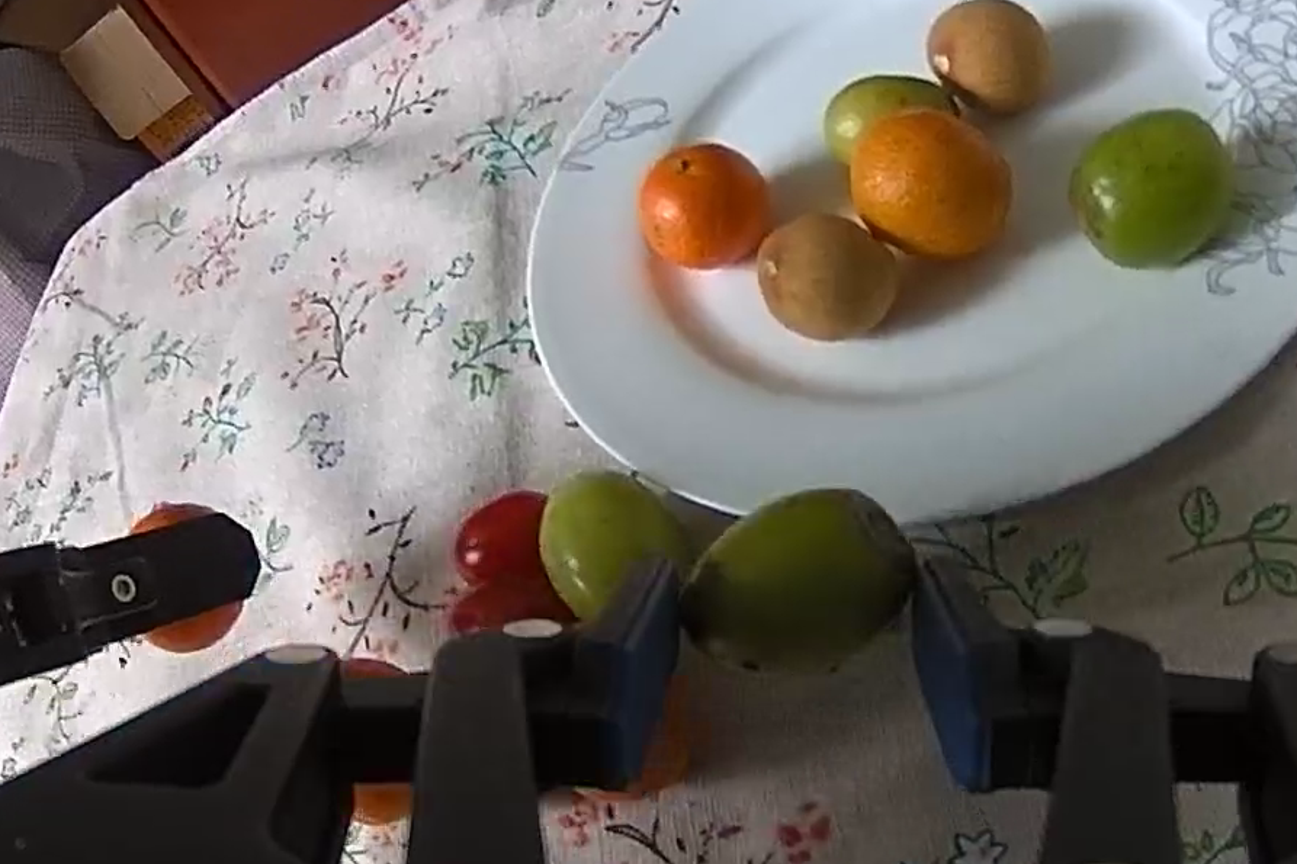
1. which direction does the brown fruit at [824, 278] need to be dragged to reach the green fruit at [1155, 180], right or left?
right
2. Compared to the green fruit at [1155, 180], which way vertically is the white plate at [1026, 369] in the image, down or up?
down
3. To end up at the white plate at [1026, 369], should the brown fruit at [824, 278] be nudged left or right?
right
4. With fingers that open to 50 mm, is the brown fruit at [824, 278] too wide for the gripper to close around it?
no
